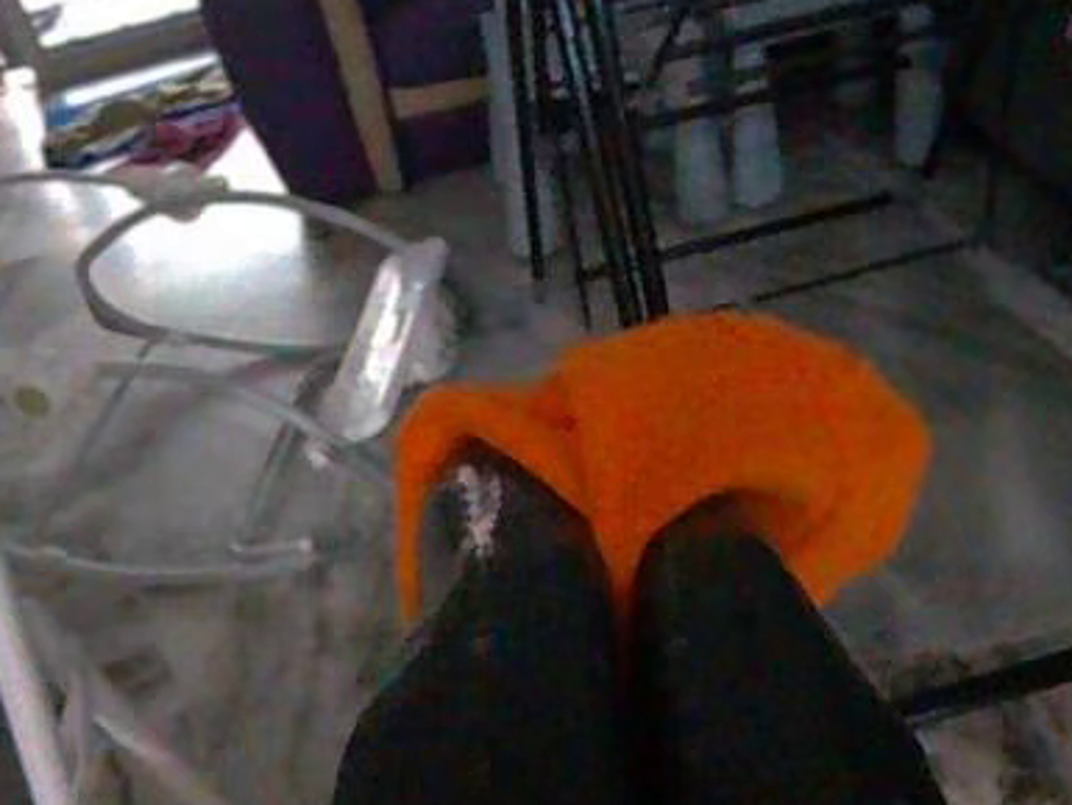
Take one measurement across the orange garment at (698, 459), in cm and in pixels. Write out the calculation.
Actual size ~ 4.6 cm
Opposite edges: (395, 474), (931, 449)
Size in pixels = sqrt((931 - 395)**2 + (474 - 449)**2) = 537 px
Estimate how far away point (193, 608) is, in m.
1.132
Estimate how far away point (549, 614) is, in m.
0.069
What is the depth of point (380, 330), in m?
1.153
